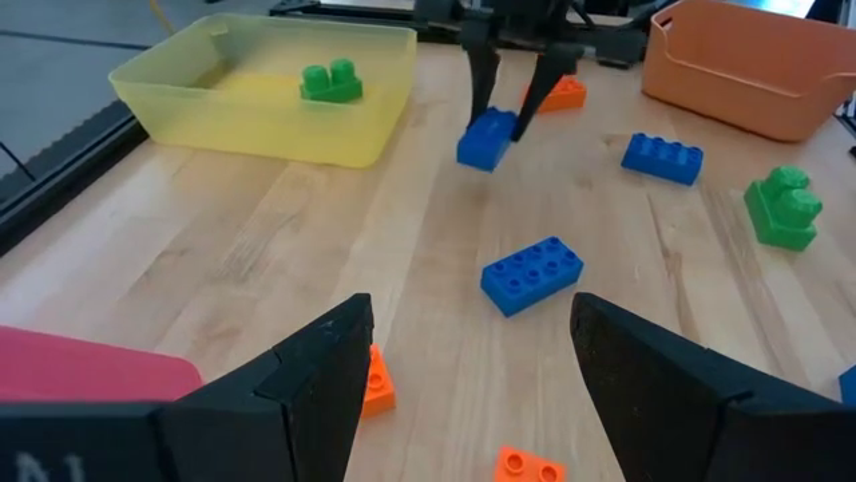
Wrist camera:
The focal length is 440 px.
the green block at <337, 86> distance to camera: 18.6 inches.
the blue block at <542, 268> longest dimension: 2.7 inches.
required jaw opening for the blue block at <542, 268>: 1.4 inches.
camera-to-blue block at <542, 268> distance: 11.6 inches.
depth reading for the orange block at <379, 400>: 9.2 inches.
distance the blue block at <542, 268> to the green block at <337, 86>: 12.4 inches.
